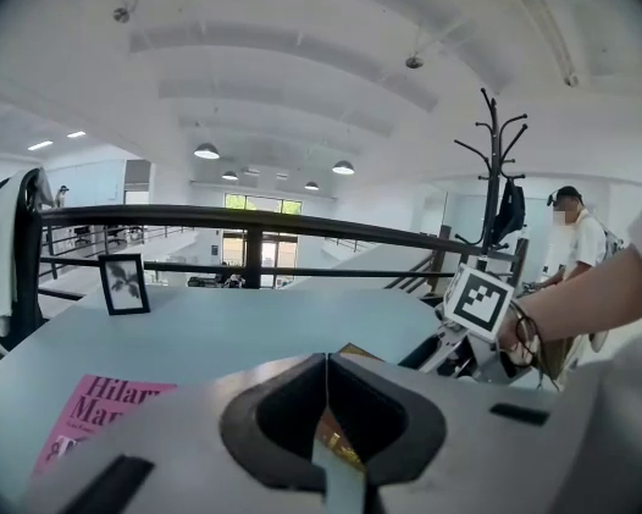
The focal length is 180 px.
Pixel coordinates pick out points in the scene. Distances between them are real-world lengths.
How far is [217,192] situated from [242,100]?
373.6cm

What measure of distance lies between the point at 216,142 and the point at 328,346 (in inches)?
251.39

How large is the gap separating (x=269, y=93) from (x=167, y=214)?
4.036m

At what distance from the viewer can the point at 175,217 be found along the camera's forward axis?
56.5cm

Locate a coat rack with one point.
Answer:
[491,167]

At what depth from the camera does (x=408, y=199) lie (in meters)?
3.969

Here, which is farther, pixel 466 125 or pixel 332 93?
pixel 332 93

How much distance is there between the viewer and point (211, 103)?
3.059 meters

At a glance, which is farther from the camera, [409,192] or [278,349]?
[409,192]

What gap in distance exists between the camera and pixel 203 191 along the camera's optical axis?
584.0 centimetres

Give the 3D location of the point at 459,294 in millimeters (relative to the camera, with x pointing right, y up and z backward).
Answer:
(162, -44, -181)

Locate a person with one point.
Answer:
(584, 242)

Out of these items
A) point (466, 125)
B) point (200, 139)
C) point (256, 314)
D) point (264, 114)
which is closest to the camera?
point (256, 314)

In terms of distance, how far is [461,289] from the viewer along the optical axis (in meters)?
0.181

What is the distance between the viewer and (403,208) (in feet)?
13.522

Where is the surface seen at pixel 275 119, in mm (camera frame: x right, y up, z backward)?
(-1112, 3354, -3784)

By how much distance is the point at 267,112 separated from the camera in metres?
3.571

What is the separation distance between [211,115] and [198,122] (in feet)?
1.800

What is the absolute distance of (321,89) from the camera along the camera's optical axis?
2.839 m
